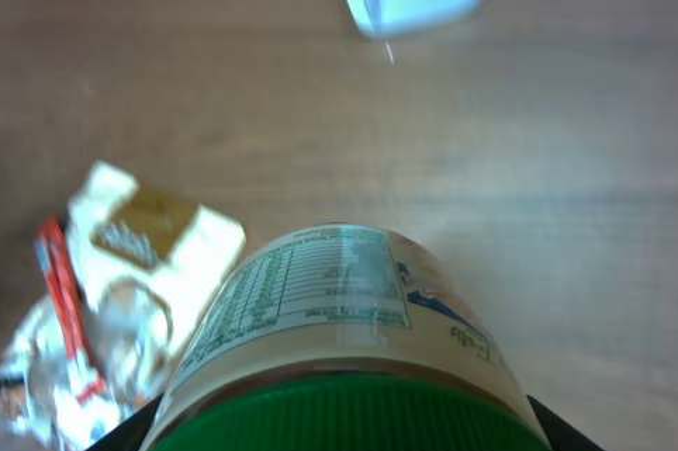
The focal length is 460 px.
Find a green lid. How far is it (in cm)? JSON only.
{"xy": [350, 437], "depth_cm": 5.6}
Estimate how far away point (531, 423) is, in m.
0.07
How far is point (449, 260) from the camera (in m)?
0.32
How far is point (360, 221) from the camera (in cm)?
33.3
